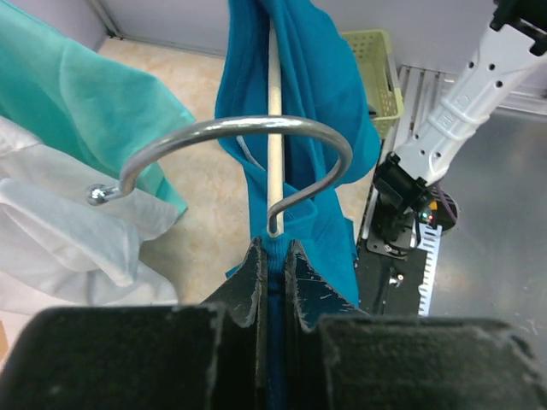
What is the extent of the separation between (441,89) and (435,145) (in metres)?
0.359

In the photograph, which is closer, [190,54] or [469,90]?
[469,90]

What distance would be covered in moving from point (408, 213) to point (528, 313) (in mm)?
236

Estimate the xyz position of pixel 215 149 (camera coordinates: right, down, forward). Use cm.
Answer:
(-12.7, -11.3, 68.1)

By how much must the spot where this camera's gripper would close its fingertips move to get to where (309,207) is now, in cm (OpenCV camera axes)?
(1.5, -1.8, 1.8)

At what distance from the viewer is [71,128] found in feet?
1.153

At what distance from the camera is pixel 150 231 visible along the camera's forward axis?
42.8 cm

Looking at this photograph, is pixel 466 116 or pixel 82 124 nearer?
pixel 82 124

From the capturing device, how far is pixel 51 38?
260 mm

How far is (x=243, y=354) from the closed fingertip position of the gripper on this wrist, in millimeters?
102

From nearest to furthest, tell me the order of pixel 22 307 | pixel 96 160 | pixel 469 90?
pixel 469 90, pixel 96 160, pixel 22 307

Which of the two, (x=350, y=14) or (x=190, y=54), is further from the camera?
(x=190, y=54)

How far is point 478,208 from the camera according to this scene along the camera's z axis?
586 mm

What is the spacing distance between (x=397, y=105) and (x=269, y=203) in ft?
1.732

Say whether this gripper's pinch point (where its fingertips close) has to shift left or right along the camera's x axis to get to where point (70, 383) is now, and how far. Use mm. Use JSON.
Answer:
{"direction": "left", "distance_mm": 20}

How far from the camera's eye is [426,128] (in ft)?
1.347

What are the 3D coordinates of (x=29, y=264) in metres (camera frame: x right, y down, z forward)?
(-0.231, 0.055, 0.306)

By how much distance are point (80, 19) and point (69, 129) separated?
611 millimetres

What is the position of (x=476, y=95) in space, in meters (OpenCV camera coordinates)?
(0.212, -0.118, 0.352)

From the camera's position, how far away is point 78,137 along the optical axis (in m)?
0.359

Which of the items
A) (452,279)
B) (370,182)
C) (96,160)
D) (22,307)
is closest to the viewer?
(96,160)

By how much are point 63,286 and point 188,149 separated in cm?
39.4

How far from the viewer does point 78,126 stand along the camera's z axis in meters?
0.336

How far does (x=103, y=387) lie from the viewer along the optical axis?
3.0cm

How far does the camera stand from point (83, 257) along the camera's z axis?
329 mm

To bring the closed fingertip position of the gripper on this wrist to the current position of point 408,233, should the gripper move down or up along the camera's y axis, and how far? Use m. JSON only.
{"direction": "down", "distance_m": 0.029}

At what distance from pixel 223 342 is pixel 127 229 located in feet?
1.074
